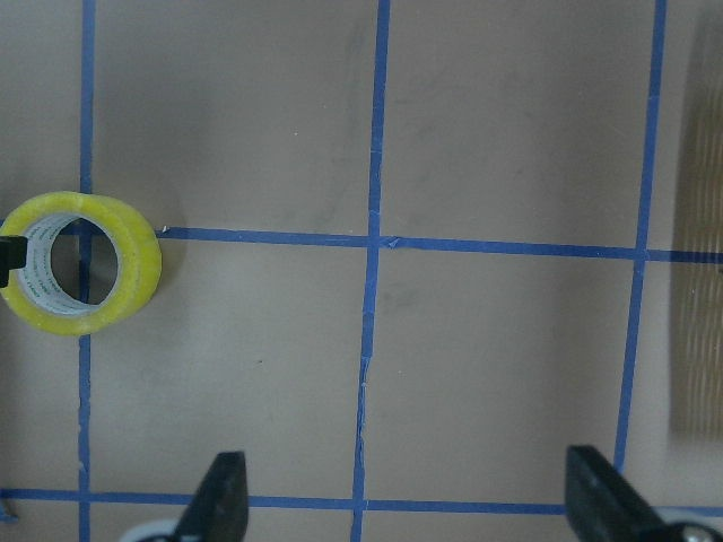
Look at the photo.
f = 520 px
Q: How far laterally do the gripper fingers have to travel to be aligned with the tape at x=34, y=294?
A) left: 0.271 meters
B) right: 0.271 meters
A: A
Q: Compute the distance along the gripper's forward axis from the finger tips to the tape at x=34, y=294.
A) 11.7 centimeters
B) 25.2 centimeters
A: B
